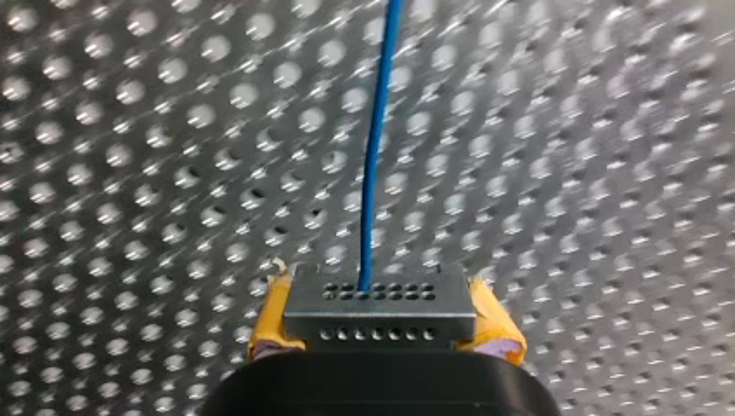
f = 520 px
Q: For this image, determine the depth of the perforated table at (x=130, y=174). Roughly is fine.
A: around 9 inches
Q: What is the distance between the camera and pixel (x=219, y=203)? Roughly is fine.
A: around 9 inches
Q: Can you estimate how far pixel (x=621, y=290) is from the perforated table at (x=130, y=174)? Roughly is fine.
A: around 9 inches
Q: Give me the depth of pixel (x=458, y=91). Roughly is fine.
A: around 8 inches
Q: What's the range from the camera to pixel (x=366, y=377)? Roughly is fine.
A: around 3 inches
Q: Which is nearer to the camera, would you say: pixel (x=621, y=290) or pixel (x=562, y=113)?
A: pixel (x=562, y=113)
